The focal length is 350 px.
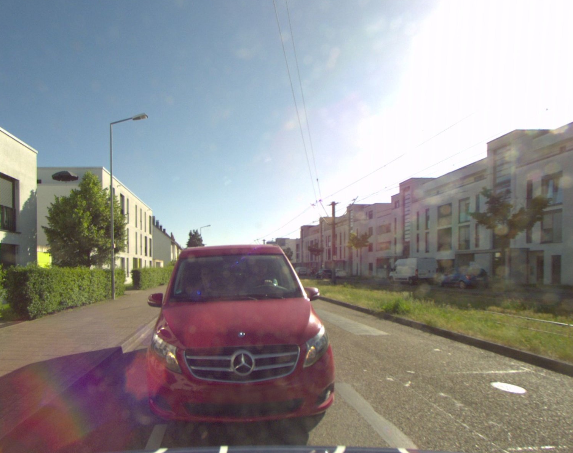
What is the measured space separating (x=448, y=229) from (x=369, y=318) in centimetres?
3700

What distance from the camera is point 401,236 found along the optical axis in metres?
51.8

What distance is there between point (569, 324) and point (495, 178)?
29170 mm

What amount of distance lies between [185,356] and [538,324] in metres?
11.1

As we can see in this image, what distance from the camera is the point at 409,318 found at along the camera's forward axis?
9895 mm

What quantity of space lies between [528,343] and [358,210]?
203ft

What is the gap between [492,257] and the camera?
3611 cm

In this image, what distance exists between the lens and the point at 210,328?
320 centimetres

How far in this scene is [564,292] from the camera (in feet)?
75.9

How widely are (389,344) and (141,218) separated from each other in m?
34.5

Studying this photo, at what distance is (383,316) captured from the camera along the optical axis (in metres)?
10.4

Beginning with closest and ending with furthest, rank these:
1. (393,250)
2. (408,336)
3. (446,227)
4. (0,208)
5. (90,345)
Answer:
(90,345), (408,336), (0,208), (446,227), (393,250)

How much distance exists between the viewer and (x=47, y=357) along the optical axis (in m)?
5.31

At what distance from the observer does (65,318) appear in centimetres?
949

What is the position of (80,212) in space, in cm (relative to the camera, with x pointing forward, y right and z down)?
(1498, -974, -69)

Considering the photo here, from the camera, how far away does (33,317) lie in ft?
27.6

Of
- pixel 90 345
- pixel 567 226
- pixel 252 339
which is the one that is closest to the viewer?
pixel 252 339

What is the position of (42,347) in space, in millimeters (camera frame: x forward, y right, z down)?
(6028, -4970, 2424)

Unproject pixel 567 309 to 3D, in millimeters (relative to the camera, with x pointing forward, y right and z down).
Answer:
(14688, 10112, 3232)

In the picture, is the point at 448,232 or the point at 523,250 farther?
the point at 448,232

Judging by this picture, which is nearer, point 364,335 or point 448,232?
point 364,335

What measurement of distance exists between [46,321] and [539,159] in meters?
38.8

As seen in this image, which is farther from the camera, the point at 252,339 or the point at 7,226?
the point at 7,226
